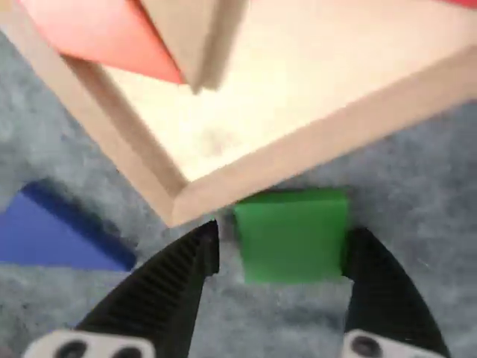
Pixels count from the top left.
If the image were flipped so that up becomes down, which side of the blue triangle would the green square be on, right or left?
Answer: right
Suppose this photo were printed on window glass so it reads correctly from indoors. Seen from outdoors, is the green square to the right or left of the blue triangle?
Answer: left
